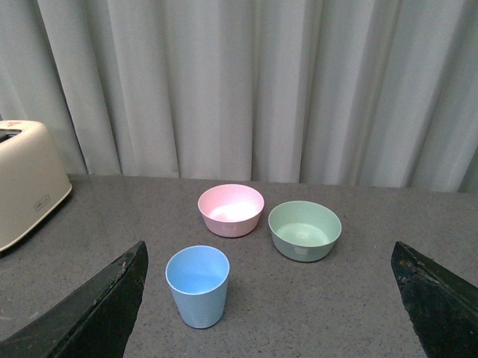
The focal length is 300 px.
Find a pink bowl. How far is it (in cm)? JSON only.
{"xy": [231, 208], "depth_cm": 59.9}
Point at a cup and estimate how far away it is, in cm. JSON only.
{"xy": [198, 270], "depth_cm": 40.8}
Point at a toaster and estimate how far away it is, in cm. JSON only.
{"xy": [35, 184], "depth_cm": 53.3}
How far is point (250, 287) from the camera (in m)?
0.43
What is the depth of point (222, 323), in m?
0.38
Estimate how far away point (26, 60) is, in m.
0.57
